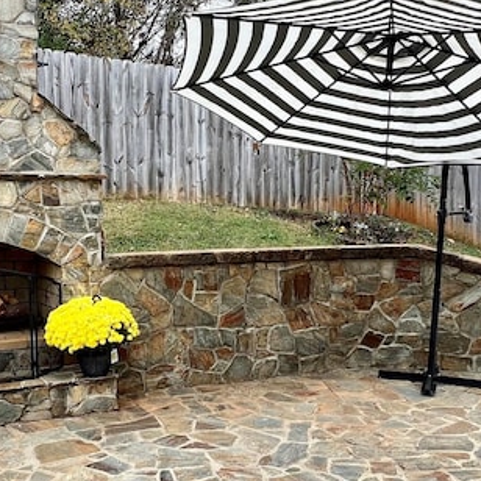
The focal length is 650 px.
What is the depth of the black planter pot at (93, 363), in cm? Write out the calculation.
Endpoints: (77, 361), (111, 361)
True span ≈ 21.8 cm
Span in the image = 111 - 77 = 34 px
Depth = focal length × true span / span in the image = 650 × 21.8 / 34 = 416.8 cm
